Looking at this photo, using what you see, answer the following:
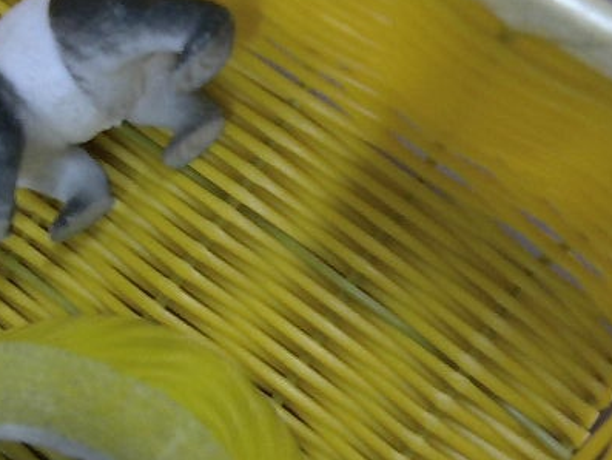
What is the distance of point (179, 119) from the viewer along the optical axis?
160mm

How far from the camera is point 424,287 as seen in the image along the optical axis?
0.171 m

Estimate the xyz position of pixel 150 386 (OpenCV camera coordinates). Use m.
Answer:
(-0.028, 0.028, 0.125)

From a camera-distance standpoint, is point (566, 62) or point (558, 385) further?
point (558, 385)

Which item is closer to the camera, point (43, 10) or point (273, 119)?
point (43, 10)

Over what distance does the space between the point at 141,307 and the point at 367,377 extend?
0.057 metres

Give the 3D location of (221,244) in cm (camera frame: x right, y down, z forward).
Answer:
(-2.1, 0.4, 17.1)

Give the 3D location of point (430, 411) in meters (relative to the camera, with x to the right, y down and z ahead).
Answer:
(0.029, 0.043, 0.171)

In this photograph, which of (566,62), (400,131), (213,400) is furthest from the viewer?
(400,131)

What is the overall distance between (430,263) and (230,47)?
0.070 meters

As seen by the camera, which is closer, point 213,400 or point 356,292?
point 213,400

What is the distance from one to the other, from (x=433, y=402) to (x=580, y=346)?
3.6 centimetres

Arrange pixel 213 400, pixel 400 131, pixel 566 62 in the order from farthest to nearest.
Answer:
1. pixel 400 131
2. pixel 213 400
3. pixel 566 62

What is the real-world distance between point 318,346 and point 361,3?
8.1 cm

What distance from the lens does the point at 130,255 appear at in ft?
0.562

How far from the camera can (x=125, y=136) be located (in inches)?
6.83

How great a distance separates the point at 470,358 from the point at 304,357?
0.128ft

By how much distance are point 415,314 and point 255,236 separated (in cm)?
4.2

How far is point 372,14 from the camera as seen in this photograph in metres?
0.130

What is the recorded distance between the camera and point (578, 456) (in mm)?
164

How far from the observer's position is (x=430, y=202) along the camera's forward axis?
17.0 centimetres

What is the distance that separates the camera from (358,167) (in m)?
0.171

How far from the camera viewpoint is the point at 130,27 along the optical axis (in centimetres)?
13.6
